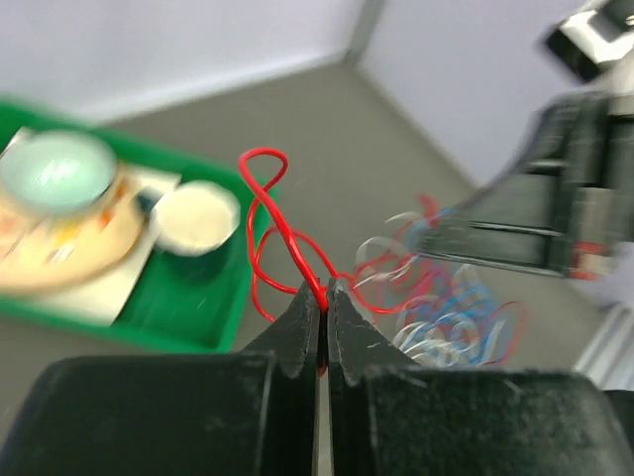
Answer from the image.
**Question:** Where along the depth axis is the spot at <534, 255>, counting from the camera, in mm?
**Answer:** 219

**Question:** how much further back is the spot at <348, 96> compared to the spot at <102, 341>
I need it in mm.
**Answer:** 347

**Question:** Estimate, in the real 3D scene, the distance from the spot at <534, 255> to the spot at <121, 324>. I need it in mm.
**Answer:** 418

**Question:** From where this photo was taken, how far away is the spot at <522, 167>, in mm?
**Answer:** 219

